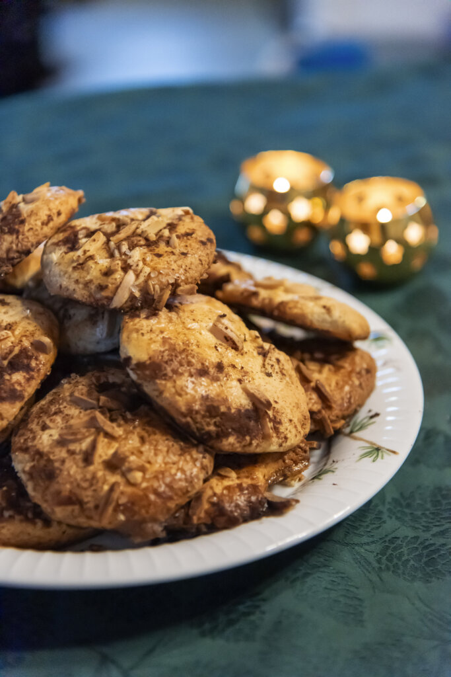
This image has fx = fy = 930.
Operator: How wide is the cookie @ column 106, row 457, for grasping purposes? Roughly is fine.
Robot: about 3 in
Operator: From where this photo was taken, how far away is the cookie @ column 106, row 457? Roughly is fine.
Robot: about 16 in
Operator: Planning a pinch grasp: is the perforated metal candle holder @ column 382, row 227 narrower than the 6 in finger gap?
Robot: yes
